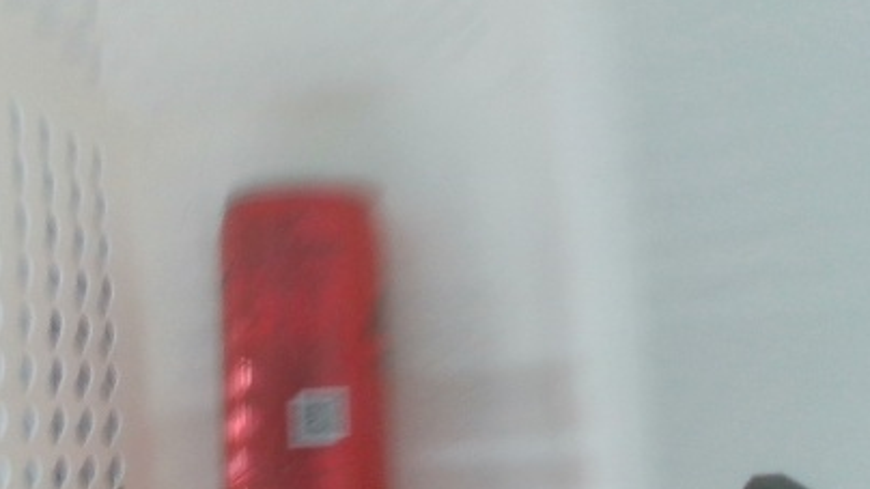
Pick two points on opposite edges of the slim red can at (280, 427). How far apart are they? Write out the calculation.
True size ≈ 4.5 cm
Opposite edges: (225, 428), (384, 426)
Apparent size = √((384 − 225)² + (428 − 426)²) = 159 px
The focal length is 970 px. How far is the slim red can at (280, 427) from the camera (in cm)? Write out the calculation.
Distance from the camera = focal length × true size ÷ apparent size = 970 × 4.5 ÷ 159 = 27.5 cm
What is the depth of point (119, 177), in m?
0.34
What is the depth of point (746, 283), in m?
0.34
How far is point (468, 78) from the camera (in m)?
0.35
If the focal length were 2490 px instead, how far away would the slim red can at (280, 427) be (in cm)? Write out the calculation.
Distance from the camera = focal length × true size ÷ apparent size = 2490 × 4.5 ÷ 159 = 70.5 cm
